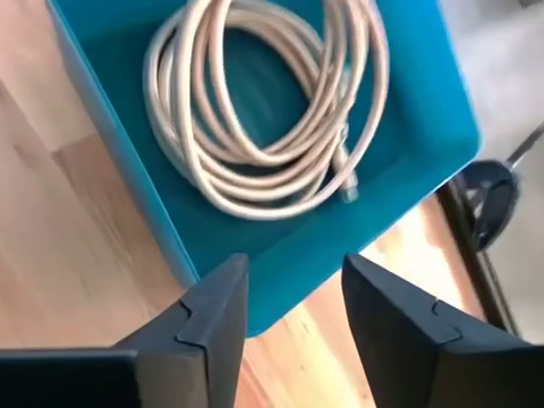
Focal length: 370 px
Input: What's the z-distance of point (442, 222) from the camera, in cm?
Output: 36.1 cm
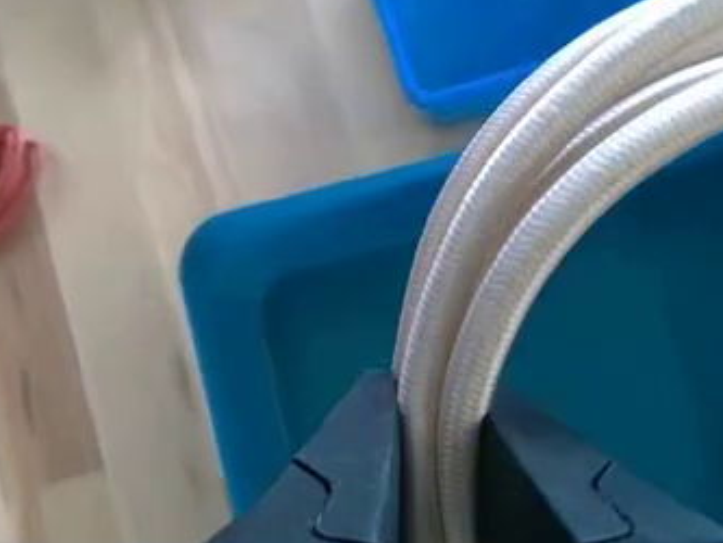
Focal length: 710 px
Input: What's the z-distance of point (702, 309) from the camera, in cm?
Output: 26.4 cm
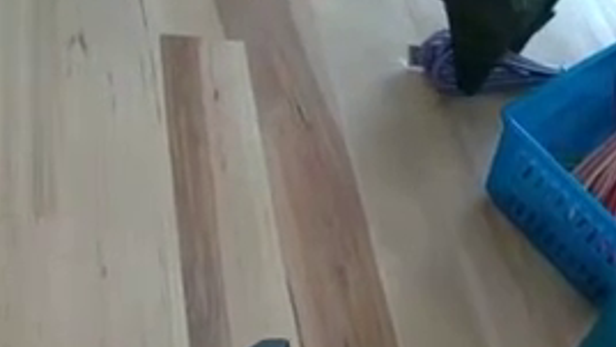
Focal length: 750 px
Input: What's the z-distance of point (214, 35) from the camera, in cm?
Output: 41.1 cm
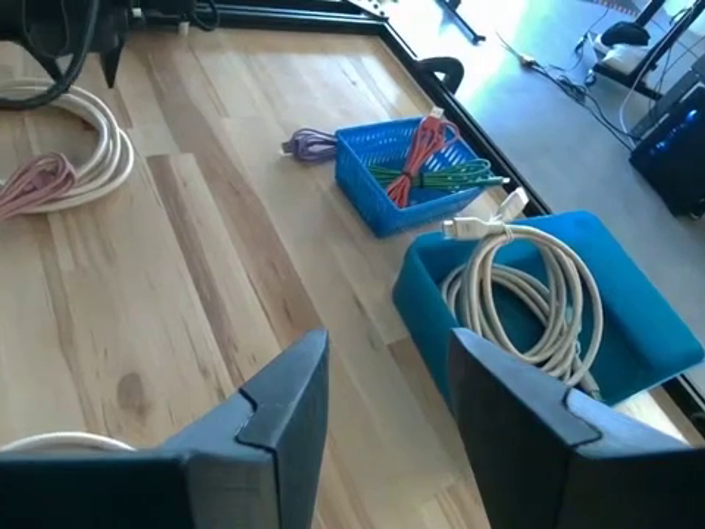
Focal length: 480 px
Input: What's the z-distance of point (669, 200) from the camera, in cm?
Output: 256.1 cm
